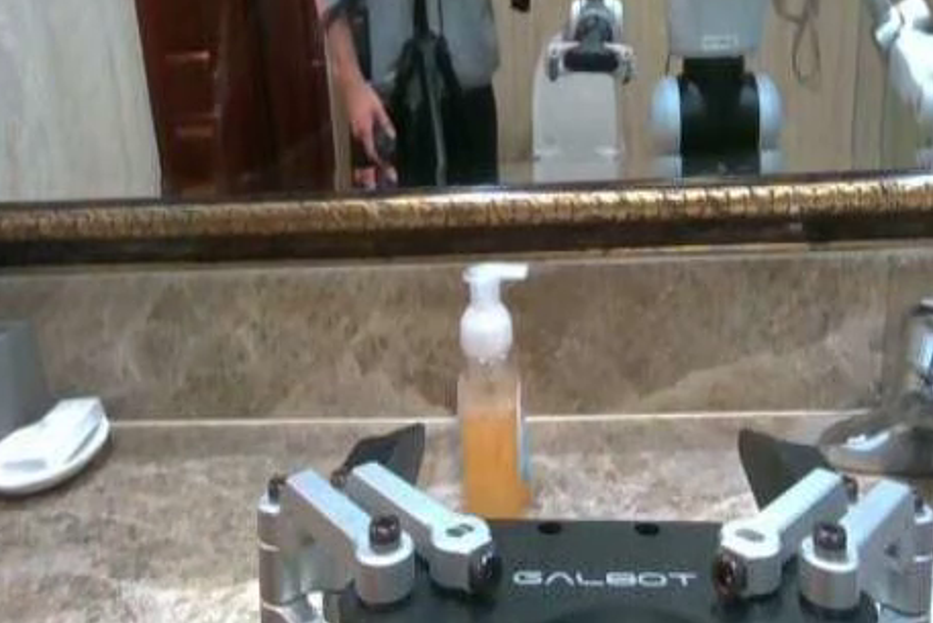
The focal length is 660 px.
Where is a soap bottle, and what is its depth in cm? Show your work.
Position in the image: (493, 444)
Opposite edges: (458, 391), (521, 390)
Size in the image = √((521 - 458)² + (391 - 390)²) = 63 px
Real size ≈ 4.1 cm
Depth = focal length · real size / size in the image = 660 · 4.1 / 63 = 43.0 cm
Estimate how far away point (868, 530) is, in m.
0.115
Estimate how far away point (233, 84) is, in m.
1.536
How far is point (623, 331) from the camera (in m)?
0.510
